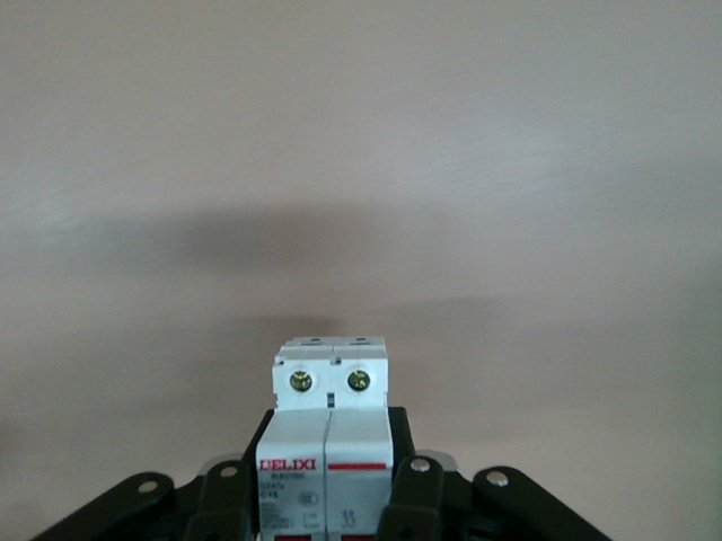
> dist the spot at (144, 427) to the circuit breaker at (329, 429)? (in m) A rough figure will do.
0.16m
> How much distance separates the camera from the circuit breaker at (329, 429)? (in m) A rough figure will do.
0.13m
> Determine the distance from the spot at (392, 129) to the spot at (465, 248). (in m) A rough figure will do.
0.07m
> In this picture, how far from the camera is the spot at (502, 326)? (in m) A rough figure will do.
0.23m
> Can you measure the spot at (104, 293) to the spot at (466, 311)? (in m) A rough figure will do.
0.19m
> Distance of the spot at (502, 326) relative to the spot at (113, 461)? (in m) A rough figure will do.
0.23m
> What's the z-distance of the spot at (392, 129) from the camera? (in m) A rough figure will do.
0.21m
